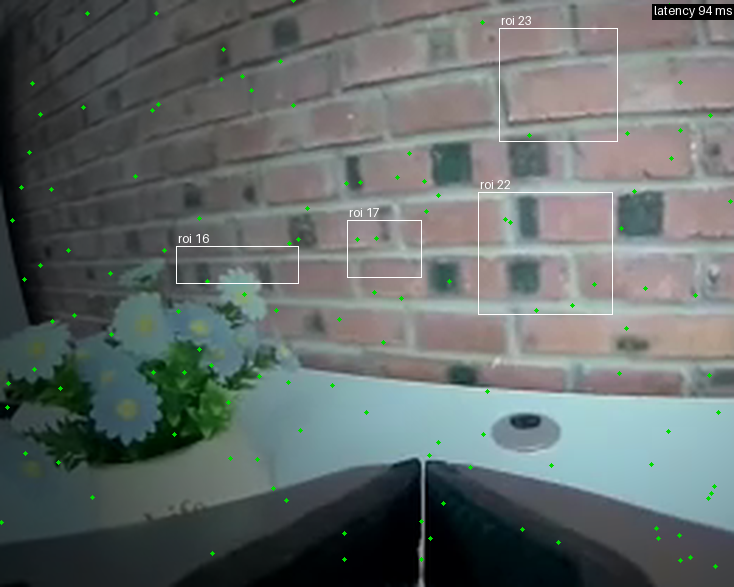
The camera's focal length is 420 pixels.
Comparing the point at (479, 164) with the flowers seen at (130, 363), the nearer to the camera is the flowers seen at (130, 363).
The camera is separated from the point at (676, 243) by 12.9 inches.
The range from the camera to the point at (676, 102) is 11.5 inches.
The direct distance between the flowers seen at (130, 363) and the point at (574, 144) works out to 15.2 inches.
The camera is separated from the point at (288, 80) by 18.3 inches.
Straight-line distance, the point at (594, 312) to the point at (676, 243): 4.1 inches.
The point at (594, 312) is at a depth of 15.1 inches.
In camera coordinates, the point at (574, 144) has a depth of 13.6 inches.
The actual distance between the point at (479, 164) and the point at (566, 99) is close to 4.1 inches.
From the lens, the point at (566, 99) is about 13.3 inches away.
